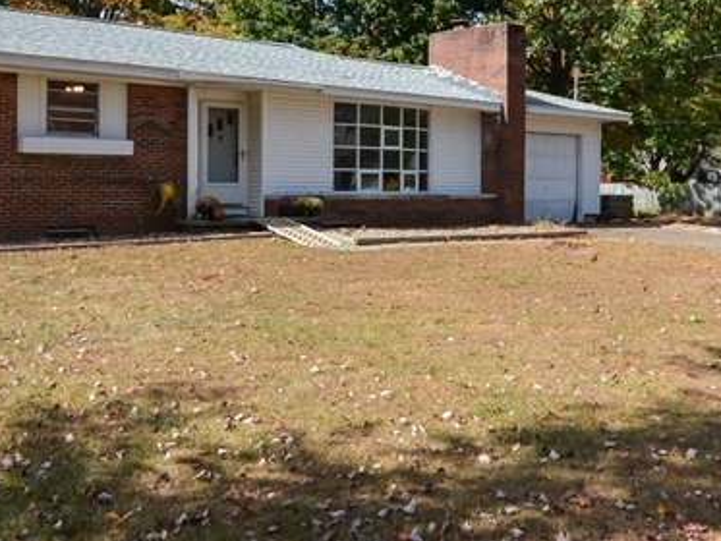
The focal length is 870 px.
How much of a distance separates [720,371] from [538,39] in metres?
20.7

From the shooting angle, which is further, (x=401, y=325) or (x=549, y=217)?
(x=549, y=217)

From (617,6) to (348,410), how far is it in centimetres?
1940

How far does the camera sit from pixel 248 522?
4257 mm

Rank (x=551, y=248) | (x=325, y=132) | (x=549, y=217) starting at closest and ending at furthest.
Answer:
(x=551, y=248)
(x=325, y=132)
(x=549, y=217)

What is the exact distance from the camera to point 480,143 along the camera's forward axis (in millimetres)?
21033

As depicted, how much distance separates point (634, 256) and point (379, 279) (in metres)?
5.53

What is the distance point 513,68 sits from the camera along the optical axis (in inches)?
824

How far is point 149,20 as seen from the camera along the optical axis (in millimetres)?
31432

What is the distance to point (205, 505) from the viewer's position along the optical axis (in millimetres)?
4454

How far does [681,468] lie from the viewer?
4.66 metres

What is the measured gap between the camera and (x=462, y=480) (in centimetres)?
464

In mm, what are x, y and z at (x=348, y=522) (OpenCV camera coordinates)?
(-21, 1154, 4218)

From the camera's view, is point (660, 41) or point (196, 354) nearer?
point (196, 354)

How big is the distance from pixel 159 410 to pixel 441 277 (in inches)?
246

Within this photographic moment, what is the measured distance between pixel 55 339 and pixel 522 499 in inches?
193

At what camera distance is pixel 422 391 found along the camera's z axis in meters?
6.20

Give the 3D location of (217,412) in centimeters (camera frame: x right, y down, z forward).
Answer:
(-86, 88, 581)

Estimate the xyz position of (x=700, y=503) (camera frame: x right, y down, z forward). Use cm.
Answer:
(171, 115, 425)

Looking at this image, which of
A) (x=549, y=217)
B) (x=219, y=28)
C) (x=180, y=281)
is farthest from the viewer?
(x=219, y=28)

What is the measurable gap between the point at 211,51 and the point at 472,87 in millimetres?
6592

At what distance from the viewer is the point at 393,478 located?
15.4 feet

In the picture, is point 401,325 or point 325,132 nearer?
point 401,325
